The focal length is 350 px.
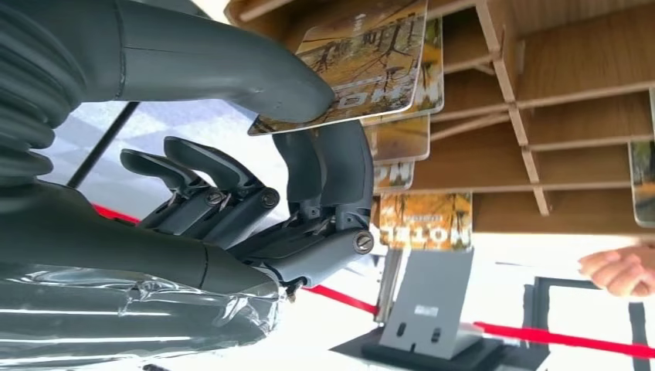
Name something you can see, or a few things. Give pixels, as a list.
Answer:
- card (363, 65)

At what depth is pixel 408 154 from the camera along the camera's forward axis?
0.443 ft
